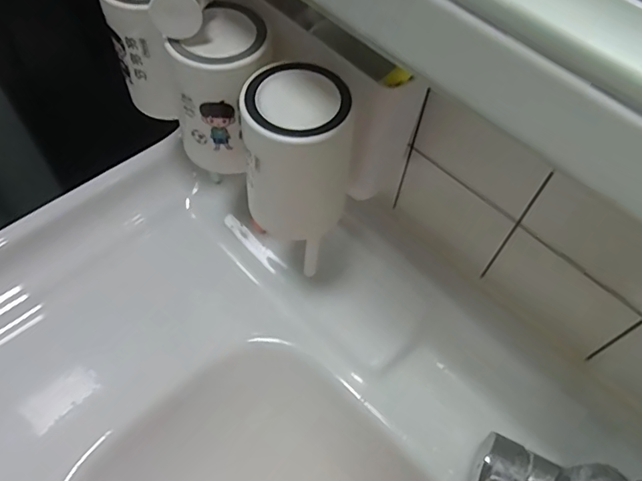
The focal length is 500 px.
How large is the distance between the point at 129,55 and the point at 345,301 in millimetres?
290

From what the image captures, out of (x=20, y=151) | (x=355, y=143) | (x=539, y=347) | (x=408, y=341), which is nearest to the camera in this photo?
(x=355, y=143)

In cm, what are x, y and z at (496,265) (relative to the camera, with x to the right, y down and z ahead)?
(15.8, 2.3, 44.9)

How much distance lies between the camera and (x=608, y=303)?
407 mm

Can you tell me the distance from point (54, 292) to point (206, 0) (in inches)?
12.44

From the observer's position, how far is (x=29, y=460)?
17.16 inches

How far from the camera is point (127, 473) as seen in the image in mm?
461

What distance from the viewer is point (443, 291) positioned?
1.547ft

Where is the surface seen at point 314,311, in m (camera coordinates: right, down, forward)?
(-0.006, 0.072, 0.502)

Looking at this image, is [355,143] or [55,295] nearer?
[355,143]

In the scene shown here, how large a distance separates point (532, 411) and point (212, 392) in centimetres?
29.7

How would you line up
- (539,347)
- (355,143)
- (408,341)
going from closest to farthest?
(355,143)
(539,347)
(408,341)

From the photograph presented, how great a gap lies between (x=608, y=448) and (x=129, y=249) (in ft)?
1.528

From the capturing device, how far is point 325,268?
1.636 ft

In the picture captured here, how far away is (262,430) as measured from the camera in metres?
0.502

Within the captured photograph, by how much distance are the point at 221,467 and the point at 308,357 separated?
5.43 inches

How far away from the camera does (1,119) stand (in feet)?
2.015

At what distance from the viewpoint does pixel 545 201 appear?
0.420m

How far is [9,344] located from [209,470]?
0.732 feet

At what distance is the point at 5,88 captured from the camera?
23.26 inches

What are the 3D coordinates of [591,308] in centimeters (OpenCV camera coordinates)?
(22.4, 5.6, 41.5)

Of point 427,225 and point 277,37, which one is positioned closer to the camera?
point 277,37

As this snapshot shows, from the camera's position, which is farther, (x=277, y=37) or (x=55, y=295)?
(x=55, y=295)
